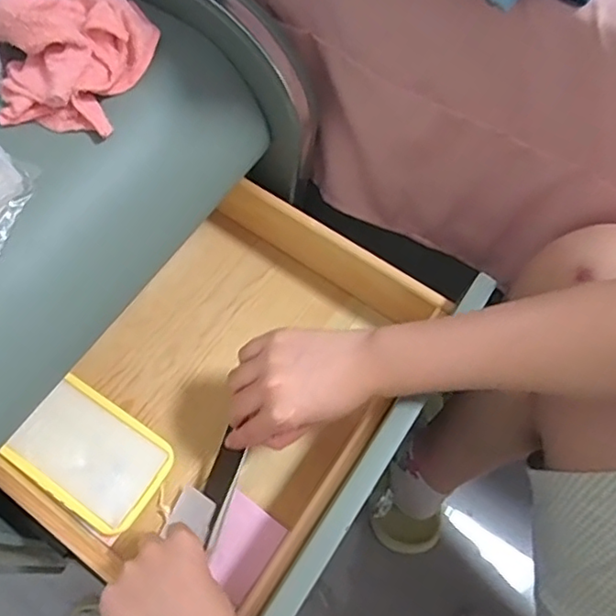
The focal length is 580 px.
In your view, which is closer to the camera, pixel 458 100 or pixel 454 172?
pixel 458 100

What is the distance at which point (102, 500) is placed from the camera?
45.6cm

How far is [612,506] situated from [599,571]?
0.166 feet

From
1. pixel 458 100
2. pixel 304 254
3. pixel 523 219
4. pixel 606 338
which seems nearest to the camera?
pixel 606 338

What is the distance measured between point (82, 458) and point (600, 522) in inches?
15.36

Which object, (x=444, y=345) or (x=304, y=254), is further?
(x=304, y=254)

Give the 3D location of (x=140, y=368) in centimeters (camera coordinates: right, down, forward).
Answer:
(-15.2, 5.4, 51.2)

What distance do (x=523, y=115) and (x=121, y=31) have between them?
0.294m

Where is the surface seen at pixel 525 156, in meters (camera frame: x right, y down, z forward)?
(0.163, -0.116, 0.471)

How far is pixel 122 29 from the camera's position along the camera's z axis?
38.8 centimetres

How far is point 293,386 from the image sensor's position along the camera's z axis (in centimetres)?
40.3

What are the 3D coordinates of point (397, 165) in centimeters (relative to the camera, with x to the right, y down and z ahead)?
(7.6, -12.6, 53.0)

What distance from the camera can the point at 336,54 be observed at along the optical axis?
47.7 cm

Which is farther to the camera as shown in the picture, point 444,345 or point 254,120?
point 254,120

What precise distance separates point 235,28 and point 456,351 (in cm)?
28.5

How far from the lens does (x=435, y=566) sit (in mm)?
769

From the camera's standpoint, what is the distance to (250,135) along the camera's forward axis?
48.9cm

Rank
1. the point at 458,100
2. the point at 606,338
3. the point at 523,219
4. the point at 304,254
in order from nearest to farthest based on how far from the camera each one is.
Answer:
the point at 606,338
the point at 458,100
the point at 523,219
the point at 304,254

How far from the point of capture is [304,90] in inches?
18.81

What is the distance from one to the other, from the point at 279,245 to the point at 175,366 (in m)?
0.161

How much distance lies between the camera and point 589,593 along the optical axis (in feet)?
1.483

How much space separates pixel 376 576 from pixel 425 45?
0.634m

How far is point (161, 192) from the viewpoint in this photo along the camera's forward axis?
439mm
